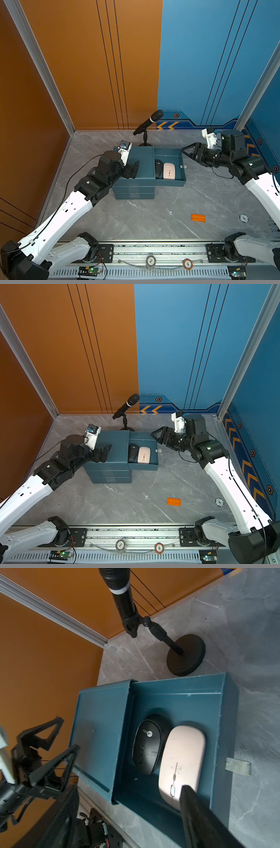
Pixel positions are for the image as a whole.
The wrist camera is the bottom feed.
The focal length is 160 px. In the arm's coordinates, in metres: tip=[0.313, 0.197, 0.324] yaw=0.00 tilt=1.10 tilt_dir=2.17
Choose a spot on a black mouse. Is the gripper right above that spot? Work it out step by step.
Black mouse: at (148, 743)
Spot straight below the gripper: (254, 778)
Gap right in the picture ≈ -0.097 m
Gap up in the picture ≈ 0.051 m
Picture right, in the arm's axes = (cos(yaw), sin(yaw)) = (cos(0.00), sin(0.00)) = (1.000, 0.000)
Picture up, in the arm's axes = (-sin(yaw), cos(yaw)) = (0.000, 1.000)
Move = gap right · picture right + gap up · picture up = -0.097 · (1.000, 0.000) + 0.051 · (0.000, 1.000) = (-0.097, 0.051) m
New position = tip + move = (0.313, 0.197) + (-0.097, 0.051) = (0.216, 0.248) m
Length of the move = √((-0.097)² + 0.051²) = 0.110 m
Lined up (within 0.02 m)? 0.110 ≥ 0.02, so no
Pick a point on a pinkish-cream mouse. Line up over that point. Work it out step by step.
Pinkish-cream mouse: at (182, 757)
Spot straight below the gripper: (254, 778)
Gap right in the picture ≈ -0.042 m
Gap up in the picture ≈ 0.029 m
Picture right, in the arm's axes = (cos(yaw), sin(yaw)) = (cos(0.00), sin(0.00)) = (1.000, 0.000)
Picture up, in the arm's axes = (-sin(yaw), cos(yaw)) = (0.000, 1.000)
Move = gap right · picture right + gap up · picture up = -0.042 · (1.000, 0.000) + 0.029 · (0.000, 1.000) = (-0.042, 0.029) m
New position = tip + move = (0.313, 0.197) + (-0.042, 0.029) = (0.271, 0.226) m
Length of the move = √((-0.042)² + 0.029²) = 0.051 m
Lined up before the move (within 0.02 m)? 0.051 ≥ 0.02, so no
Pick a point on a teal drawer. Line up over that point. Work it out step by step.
Teal drawer: at (225, 738)
Spot straight below the gripper: (254, 778)
Gap right in the picture ≈ 0.021 m, after correcting for the viewing angle (in raw pixels, the point is left of the landing spot)
Gap up in the picture ≈ 0.044 m
Picture right, in the arm's axes = (cos(yaw), sin(yaw)) = (cos(0.00), sin(0.00)) = (1.000, 0.000)
Picture up, in the arm's axes = (-sin(yaw), cos(yaw)) = (0.000, 1.000)
Move = gap right · picture right + gap up · picture up = 0.021 · (1.000, 0.000) + 0.044 · (0.000, 1.000) = (0.021, 0.044) m
New position = tip + move = (0.313, 0.197) + (0.021, 0.044) = (0.334, 0.241) m
Length of the move = √(0.021² + 0.044²) = 0.049 m
Lined up before the move (within 0.02 m)? 0.049 ≥ 0.02, so no
